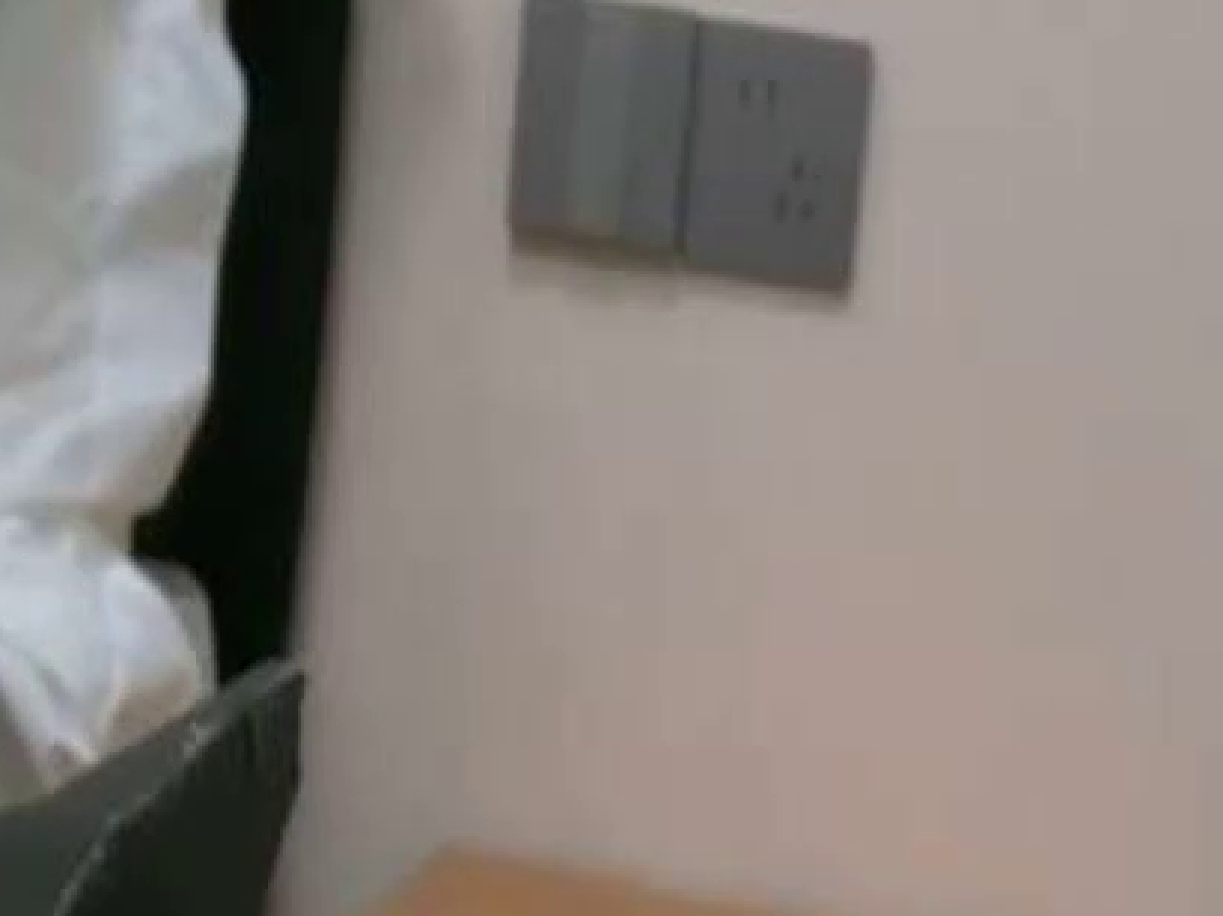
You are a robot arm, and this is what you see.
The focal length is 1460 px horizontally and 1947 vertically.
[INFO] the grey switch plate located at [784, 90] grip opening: 3.3 inches
